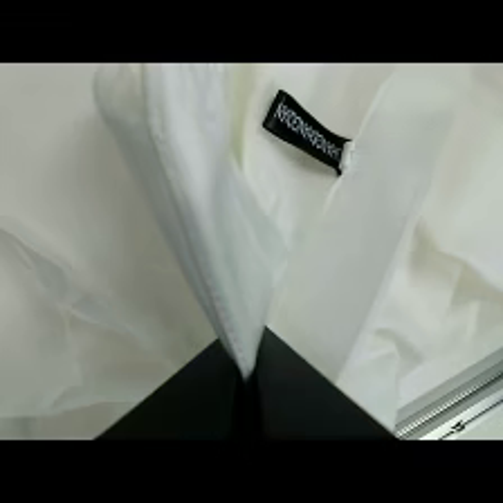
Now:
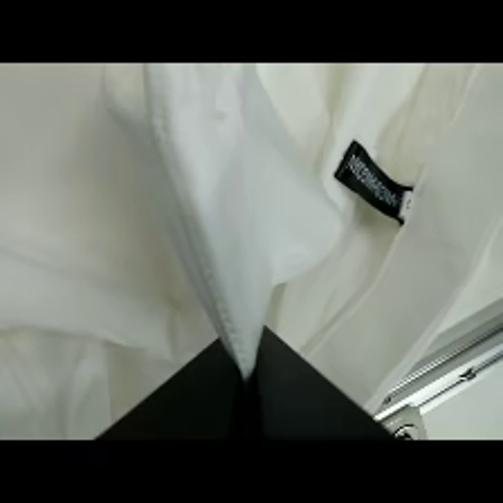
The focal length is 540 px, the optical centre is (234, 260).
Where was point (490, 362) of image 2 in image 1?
[476, 416]
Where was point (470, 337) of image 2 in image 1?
[458, 394]
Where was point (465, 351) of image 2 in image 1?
[454, 406]
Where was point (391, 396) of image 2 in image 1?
hidden
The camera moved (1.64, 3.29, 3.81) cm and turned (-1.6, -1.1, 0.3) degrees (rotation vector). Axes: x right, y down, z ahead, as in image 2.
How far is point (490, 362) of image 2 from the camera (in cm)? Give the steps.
Match in image 1: (476, 416)
Lens distortion: small
Corrected for the turn = (476, 416) rotated by (1.6, 1.1, -0.3) degrees = (487, 400)
Disparity in y = 400 − 362 = 38 px
Pixels from centre = 400 − 260 = 140 px
Depth = (focal length × move down − pixels from centre × move ahead) / disparity = (540 × 3.29 − 140 × 3.81) / 38 = (1776.6 − 533.4) / 38 = 1243.2 / 38 = 32.7 cm
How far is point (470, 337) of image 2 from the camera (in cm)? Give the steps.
Match in image 1: (458, 394)
Lens distortion: small
Corrected for the turn = (458, 394) rotated by (1.6, 1.1, -0.3) degrees = (469, 378)
Disparity in y = 378 − 337 = 41 px
Pixels from centre = 378 − 260 = 118 px
Depth = (focal length × move down − pixels from centre × move ahead) / disparity = (540 × 3.29 − 118 × 3.81) / 41 = (1776.6 − 449.58) / 41 = 1327.02 / 41 = 32.4 cm
